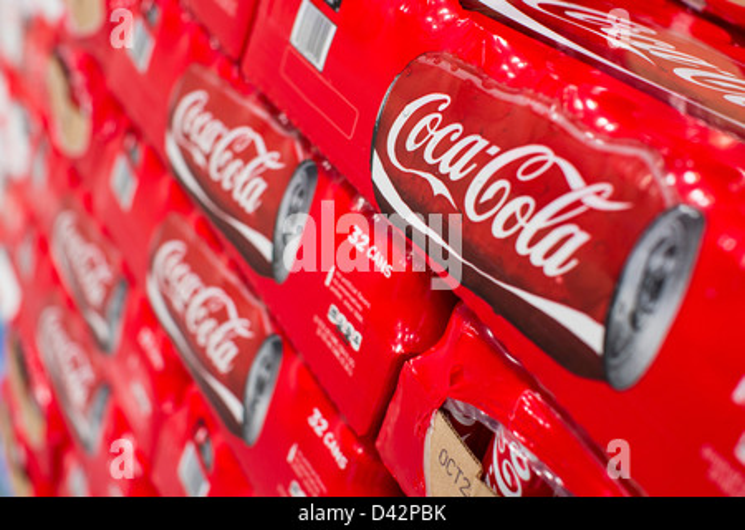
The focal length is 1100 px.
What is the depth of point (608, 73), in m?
0.453
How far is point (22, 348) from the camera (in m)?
1.068
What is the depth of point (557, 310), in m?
0.411
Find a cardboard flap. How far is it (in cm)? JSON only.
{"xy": [451, 464], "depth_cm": 47.4}
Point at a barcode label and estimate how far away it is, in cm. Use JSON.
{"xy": [123, 183], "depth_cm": 78.1}
